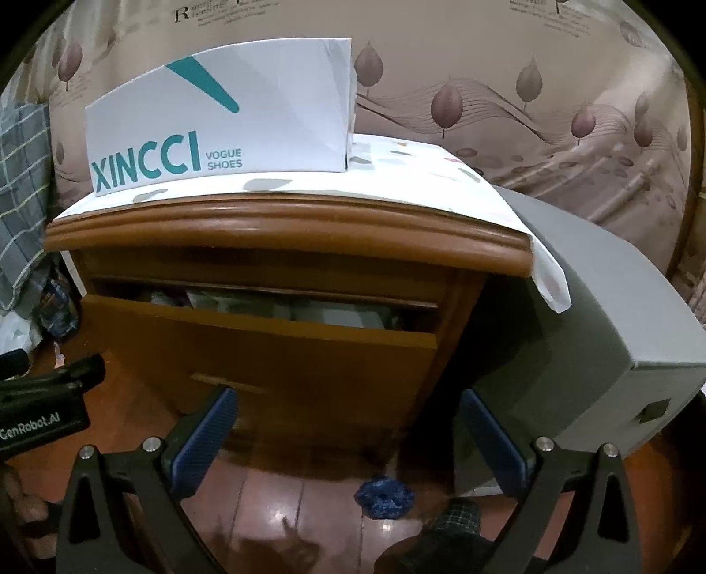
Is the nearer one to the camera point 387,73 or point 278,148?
point 278,148

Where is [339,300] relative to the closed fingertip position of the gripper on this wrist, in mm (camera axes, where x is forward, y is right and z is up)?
(84, -7, 40)

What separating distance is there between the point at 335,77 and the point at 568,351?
28.5 cm

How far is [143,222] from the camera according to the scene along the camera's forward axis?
14.2 cm

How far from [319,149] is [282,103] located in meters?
0.048

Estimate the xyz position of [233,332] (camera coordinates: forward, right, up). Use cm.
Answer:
(19.8, -8.9, -2.1)

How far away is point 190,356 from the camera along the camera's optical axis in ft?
0.755

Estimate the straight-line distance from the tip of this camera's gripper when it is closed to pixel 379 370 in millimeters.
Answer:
90

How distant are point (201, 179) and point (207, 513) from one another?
535 mm

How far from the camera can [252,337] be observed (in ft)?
0.657

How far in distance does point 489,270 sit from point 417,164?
17.6 cm

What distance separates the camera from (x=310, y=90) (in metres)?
0.148

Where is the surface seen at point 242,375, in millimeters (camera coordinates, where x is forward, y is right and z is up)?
(240, -101, -67)

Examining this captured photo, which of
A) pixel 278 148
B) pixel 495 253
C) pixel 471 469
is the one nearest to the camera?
pixel 495 253

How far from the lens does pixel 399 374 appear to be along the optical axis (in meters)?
0.216

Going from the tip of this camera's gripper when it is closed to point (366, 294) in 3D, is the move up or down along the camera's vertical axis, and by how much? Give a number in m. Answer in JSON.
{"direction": "up", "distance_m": 0.044}

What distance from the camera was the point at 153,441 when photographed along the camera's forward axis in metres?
0.061

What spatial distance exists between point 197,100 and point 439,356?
30.9 cm

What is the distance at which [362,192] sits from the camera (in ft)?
0.468

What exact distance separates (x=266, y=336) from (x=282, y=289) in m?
0.039

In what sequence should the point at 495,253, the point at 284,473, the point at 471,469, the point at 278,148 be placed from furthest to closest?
the point at 284,473
the point at 471,469
the point at 278,148
the point at 495,253

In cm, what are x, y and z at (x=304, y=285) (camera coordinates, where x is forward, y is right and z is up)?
(20.4, -3.3, 1.5)

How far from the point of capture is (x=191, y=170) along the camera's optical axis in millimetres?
186

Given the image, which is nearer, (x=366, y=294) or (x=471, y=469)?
(x=366, y=294)

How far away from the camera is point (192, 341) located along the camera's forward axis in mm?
213

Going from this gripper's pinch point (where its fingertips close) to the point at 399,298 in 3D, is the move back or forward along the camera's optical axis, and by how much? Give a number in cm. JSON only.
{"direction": "forward", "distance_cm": 7.8}

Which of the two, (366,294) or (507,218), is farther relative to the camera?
(366,294)
